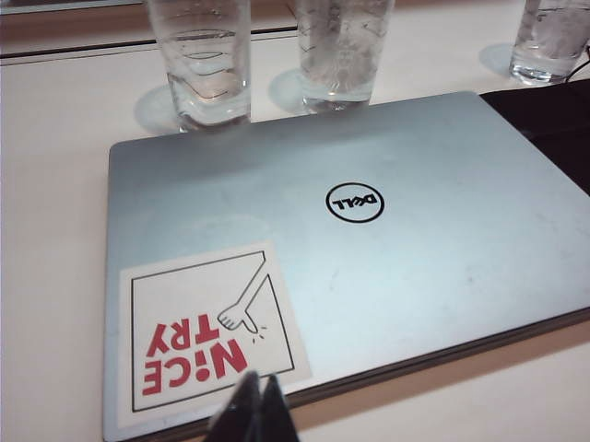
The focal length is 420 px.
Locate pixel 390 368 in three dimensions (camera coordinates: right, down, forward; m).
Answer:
(0.044, 0.074, 0.211)

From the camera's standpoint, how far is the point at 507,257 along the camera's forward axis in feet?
0.847

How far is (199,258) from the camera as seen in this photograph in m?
0.252

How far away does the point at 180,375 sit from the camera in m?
0.203

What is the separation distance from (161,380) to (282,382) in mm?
58

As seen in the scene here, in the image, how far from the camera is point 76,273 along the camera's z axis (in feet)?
0.870

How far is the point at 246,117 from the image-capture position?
14.35 inches

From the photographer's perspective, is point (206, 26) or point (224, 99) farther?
point (224, 99)

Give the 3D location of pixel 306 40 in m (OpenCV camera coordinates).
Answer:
(0.003, -0.147, 0.340)

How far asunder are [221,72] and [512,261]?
24.2cm

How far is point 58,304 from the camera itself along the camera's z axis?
25.0 cm

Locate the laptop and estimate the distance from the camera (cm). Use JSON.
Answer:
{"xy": [369, 250], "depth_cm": 25.9}

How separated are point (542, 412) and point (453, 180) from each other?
0.159 meters

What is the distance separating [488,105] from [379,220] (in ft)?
0.610

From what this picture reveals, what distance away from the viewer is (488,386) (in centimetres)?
22.0

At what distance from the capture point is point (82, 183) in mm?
324

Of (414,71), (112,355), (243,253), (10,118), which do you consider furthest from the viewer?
(414,71)

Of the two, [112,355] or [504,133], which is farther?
[504,133]
